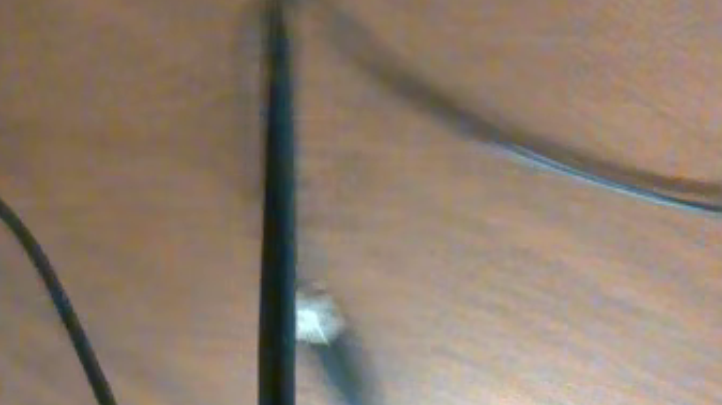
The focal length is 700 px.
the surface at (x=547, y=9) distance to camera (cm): 23.2
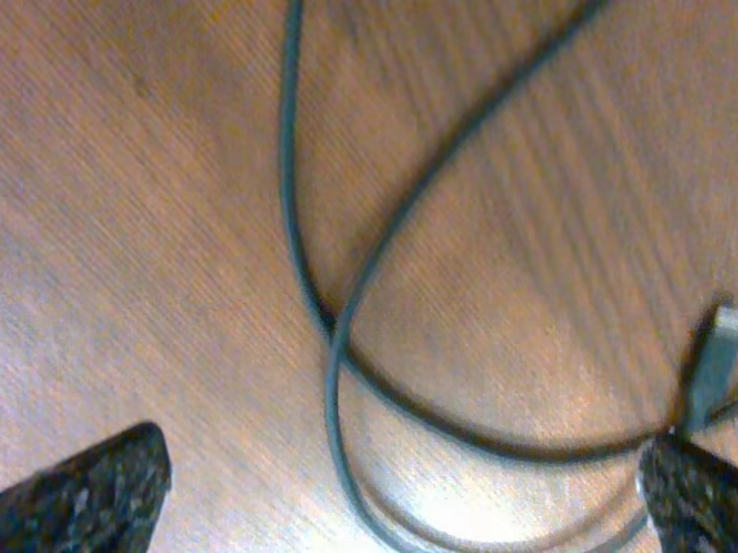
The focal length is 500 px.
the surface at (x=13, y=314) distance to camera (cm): 14.6
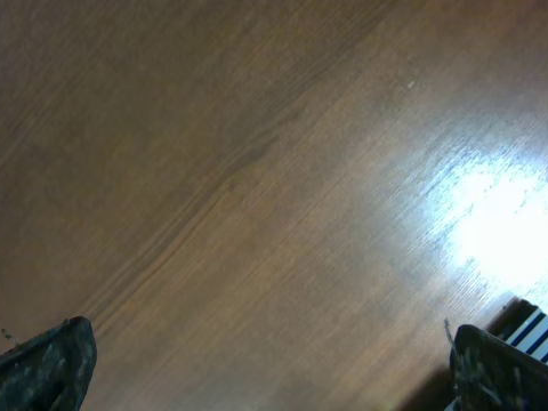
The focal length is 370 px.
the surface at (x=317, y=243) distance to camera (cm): 38.3
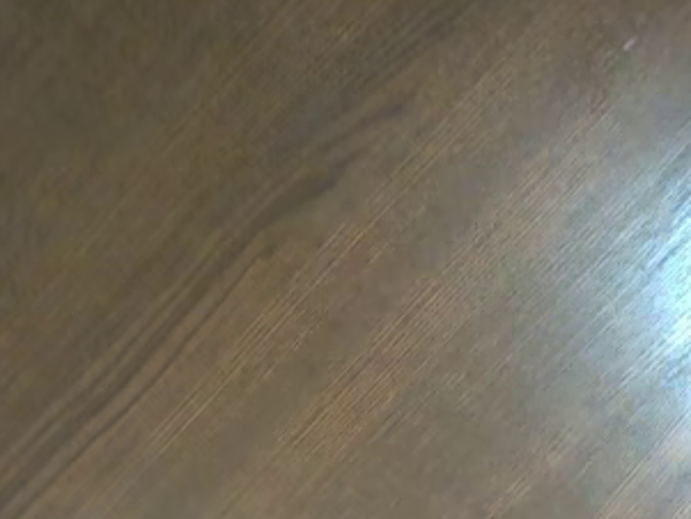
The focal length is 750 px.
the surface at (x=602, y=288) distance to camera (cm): 38.2
